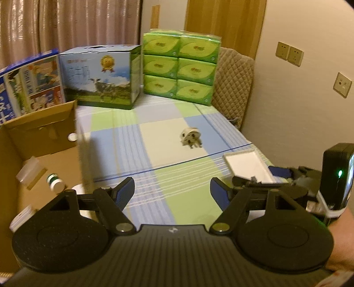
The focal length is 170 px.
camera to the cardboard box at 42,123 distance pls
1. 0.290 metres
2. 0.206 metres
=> 1. 0.290 metres
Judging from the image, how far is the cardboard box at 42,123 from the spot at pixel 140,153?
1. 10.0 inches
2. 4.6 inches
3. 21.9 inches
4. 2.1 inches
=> 1. 10.0 inches
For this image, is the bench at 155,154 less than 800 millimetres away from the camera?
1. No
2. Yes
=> 2. Yes
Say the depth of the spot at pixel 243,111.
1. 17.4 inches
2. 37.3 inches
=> 2. 37.3 inches
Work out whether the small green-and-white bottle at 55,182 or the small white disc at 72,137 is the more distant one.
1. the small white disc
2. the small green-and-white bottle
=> 1. the small white disc
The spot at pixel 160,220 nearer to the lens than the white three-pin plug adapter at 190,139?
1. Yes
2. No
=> 1. Yes
